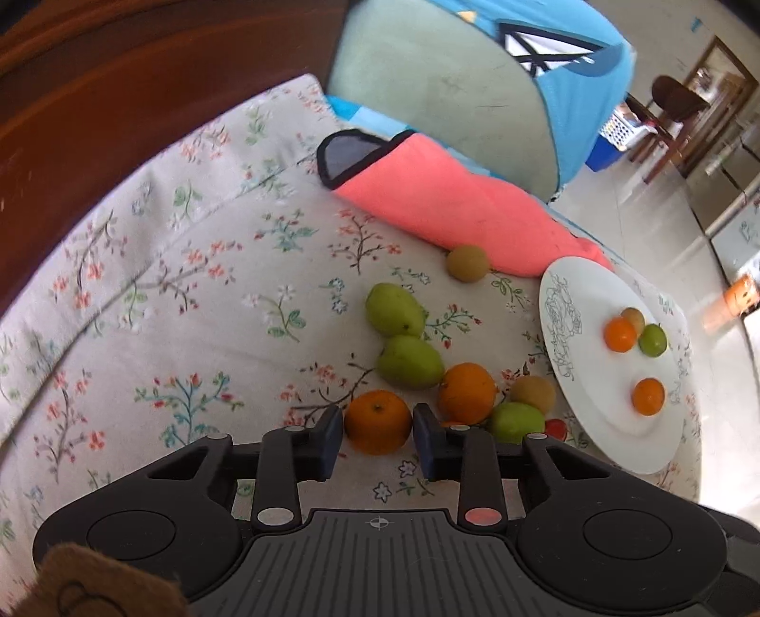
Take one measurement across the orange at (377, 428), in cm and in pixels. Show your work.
True size ≈ 2.8 cm
Opposite edges: (377, 389), (377, 455)
Size in the image = 455 - 389 = 66 px
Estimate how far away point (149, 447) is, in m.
0.140
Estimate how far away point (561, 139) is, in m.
0.309
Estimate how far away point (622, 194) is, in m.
1.380
